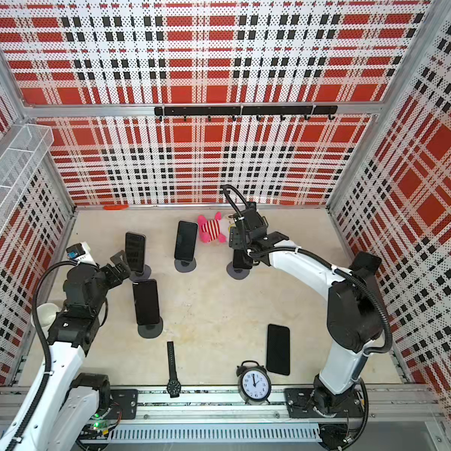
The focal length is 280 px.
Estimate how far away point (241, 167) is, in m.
1.146
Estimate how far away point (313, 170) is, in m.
1.142
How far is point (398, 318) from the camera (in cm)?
88.6
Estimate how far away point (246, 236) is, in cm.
72.1
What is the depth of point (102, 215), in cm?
123.5
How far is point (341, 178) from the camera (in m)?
1.156
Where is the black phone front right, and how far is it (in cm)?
(277, 361), 81.4 cm
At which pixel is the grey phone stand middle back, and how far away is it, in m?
(181, 265), 1.038 m
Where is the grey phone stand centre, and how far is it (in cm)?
(238, 273), 101.8 cm
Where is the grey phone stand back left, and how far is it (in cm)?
(146, 275), 101.3 cm
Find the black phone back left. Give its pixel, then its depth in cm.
(135, 243), 92.4 cm
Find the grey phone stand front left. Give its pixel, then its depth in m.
(145, 330), 0.883 m
